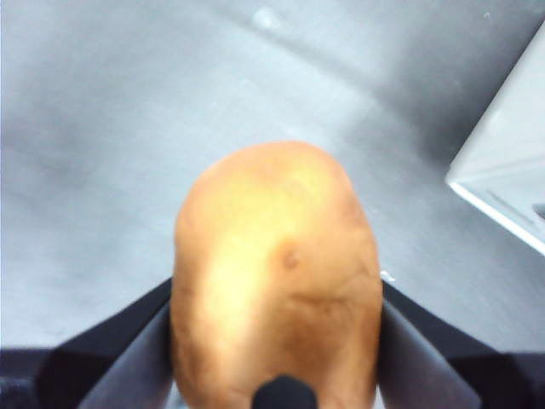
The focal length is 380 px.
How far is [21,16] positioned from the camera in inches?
12.30

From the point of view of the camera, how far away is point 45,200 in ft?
1.013

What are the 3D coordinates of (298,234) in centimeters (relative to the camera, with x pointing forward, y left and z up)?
(8.6, -0.4, -0.7)

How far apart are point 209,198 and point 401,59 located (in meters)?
0.285

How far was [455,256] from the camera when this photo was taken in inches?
12.54

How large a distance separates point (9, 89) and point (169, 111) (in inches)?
5.11

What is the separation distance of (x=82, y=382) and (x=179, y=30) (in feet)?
1.010

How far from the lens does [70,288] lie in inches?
12.10

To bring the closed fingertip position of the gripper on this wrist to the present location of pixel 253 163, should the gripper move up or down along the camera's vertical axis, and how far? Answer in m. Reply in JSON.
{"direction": "up", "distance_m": 0.036}

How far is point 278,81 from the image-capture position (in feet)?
1.045

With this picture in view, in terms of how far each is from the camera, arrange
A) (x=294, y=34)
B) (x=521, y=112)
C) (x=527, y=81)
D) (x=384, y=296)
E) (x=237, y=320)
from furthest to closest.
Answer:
(x=294, y=34) → (x=527, y=81) → (x=521, y=112) → (x=384, y=296) → (x=237, y=320)

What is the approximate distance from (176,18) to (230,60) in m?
0.055

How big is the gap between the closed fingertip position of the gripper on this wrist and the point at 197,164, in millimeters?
201

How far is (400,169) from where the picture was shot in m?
0.319

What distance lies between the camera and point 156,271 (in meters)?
0.310

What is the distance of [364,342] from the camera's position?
0.094 m

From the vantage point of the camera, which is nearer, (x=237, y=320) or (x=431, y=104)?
(x=237, y=320)

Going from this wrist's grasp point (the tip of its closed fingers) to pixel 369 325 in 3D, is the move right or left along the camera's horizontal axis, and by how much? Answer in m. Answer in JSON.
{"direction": "right", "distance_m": 0.023}

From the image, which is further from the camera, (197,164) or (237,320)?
(197,164)

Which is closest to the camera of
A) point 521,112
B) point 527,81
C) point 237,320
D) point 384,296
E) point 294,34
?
point 237,320

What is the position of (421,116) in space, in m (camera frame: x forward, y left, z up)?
(0.321, -0.119, 0.072)

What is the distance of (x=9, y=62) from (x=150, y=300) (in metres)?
0.312

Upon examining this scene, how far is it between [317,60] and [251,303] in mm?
279

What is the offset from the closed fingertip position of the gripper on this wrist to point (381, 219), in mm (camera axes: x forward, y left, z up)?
(183, -84, 13)

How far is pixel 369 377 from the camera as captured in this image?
0.096 meters

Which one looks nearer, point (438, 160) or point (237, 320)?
point (237, 320)

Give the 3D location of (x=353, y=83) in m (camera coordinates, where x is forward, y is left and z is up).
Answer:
(0.320, -0.062, 0.100)
